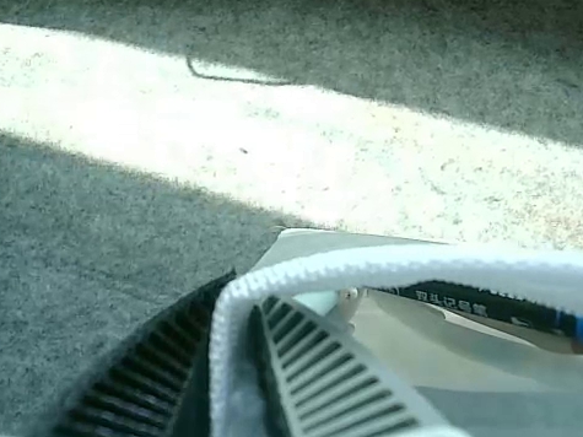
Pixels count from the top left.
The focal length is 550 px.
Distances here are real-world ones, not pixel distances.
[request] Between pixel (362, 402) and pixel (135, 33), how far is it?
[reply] 29.2 centimeters
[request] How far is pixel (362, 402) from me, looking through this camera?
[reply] 9.2 centimeters
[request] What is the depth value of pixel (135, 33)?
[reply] 32.5 centimeters
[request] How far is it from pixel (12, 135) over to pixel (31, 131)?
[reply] 1.0 centimeters
